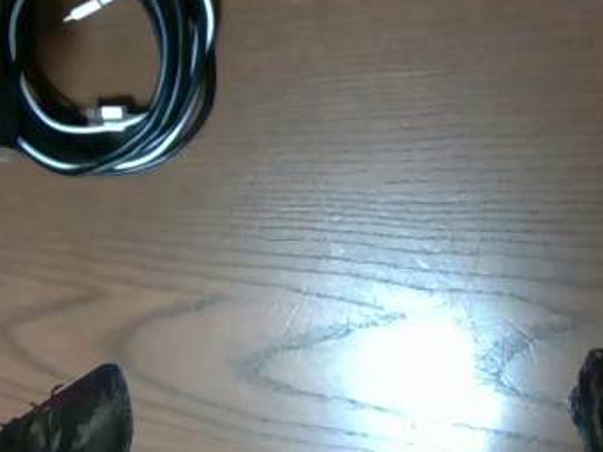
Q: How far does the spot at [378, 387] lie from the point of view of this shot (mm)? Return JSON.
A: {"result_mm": 323}
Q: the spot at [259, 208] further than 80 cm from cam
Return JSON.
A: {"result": false}
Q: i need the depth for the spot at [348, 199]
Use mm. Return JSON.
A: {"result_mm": 297}
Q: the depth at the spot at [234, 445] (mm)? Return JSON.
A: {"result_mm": 372}
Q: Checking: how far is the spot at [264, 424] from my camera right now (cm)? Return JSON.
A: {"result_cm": 35.9}
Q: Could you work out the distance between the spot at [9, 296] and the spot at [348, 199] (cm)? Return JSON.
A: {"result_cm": 25.6}
